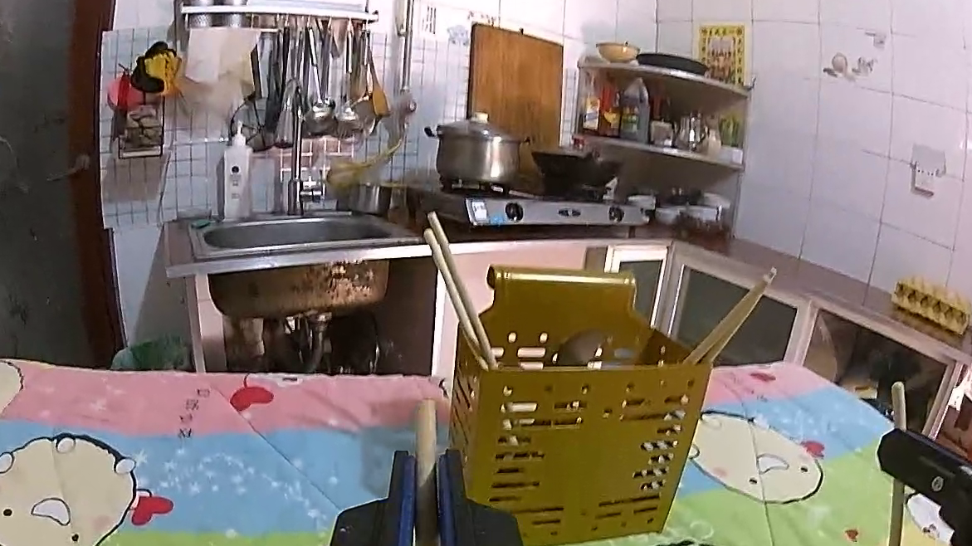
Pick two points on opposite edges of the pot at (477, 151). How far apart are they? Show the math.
Actual size ≈ 23.1 cm
Opposite edges: (438, 149), (520, 149)
Size in the image = 520 − 438 = 82 px
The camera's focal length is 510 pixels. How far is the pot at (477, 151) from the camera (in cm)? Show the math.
Distance = focal length × actual size ÷ size in the image = 510 × 23.1 ÷ 82 = 143.7 cm
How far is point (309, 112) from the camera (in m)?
1.341
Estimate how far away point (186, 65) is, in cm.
107.6
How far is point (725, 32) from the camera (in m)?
1.650
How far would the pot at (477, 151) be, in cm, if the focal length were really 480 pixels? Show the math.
Distance = focal length × actual size ÷ size in the image = 480 × 23.1 ÷ 82 = 135.2 cm
